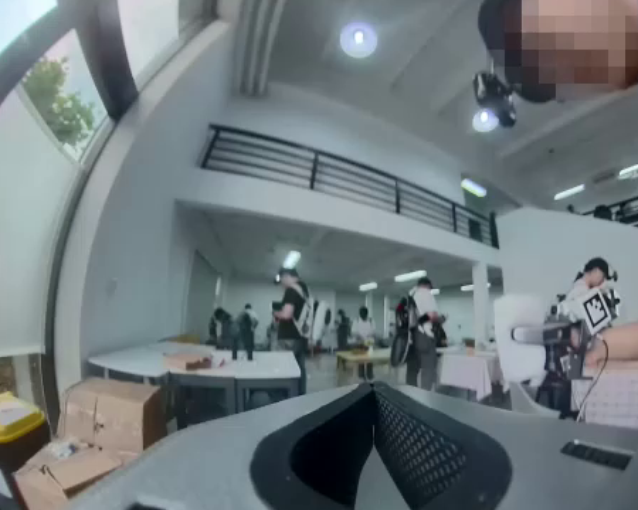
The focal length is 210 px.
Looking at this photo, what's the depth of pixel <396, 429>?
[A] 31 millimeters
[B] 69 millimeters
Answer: [B] 69 millimeters
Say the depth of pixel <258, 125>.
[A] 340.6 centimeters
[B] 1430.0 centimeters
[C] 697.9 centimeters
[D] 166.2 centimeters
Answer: [A] 340.6 centimeters
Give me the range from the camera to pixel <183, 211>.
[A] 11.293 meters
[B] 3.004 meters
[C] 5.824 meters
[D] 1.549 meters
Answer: [B] 3.004 meters
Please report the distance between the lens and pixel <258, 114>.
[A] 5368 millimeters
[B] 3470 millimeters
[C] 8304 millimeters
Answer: [B] 3470 millimeters
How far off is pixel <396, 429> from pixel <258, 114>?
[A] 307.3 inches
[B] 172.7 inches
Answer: [B] 172.7 inches
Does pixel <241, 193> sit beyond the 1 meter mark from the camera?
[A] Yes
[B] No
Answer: [A] Yes
